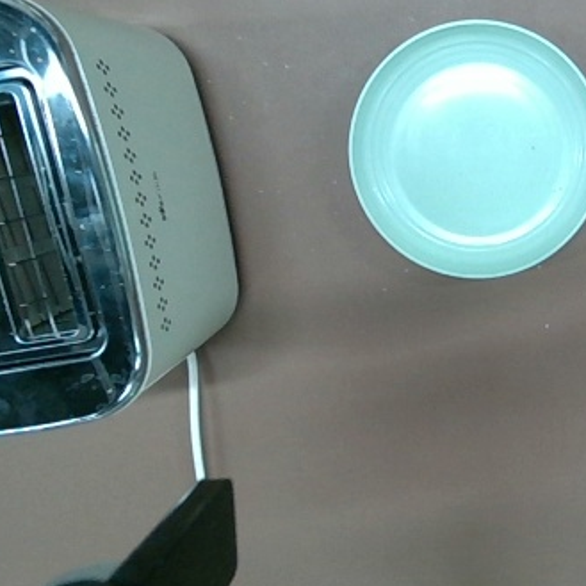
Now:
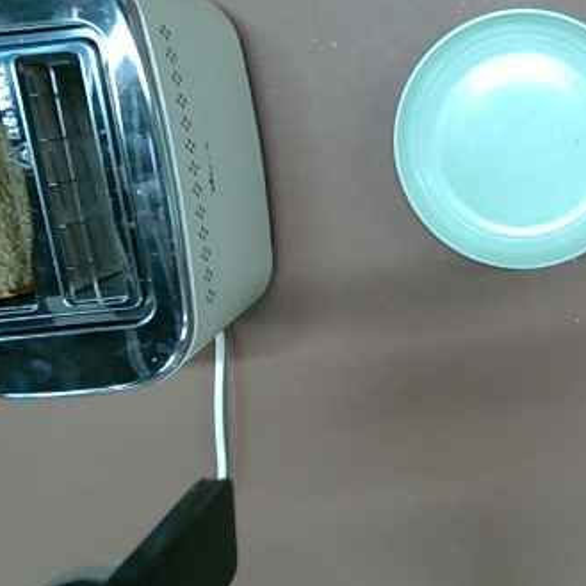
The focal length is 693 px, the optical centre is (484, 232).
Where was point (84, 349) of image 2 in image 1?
[39, 385]
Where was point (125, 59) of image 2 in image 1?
[60, 97]
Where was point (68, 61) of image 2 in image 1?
[7, 101]
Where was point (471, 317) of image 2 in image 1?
[440, 329]
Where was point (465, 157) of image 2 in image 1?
[423, 170]
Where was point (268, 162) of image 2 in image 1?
[228, 187]
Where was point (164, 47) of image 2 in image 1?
[102, 82]
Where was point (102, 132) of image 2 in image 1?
[42, 170]
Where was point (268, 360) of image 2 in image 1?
[241, 383]
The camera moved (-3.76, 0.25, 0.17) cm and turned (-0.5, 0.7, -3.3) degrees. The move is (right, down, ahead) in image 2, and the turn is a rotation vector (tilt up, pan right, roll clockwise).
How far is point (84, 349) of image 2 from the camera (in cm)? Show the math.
Match in image 1: (39, 385)
Lens distortion: small
Corrected for the turn = (39, 385) rotated by (0.5, -0.7, 3.3) degrees = (20, 354)
Disparity in x = 20 − 84 = -64 px
Pixels from centre = 20 − 484 = -464 px
Depth = (focal length × move right − pixels from centre × move ahead) / disparity = (693 × (-3.76) − (-464) × 0.17) / (-64) = (-2605.68 − (-78.88)) / (-64) = -2526.8 / (-64) = 39.5 cm
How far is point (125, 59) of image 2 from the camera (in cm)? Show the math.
Match in image 1: (60, 97)
Lens distortion: small
Corrected for the turn = (60, 97) rotated by (0.5, -0.7, 3.3) degrees = (56, 65)
Disparity in x = 56 − 125 = -69 px
Pixels from centre = 56 − 484 = -428 px
Depth = (focal length × move right − pixels from centre × move ahead) / disparity = (693 × (-3.76) − (-428) × 0.17) / (-69) = (-2605.68 − (-72.76)) / (-69) = -2532.92 / (-69) = 36.7 cm
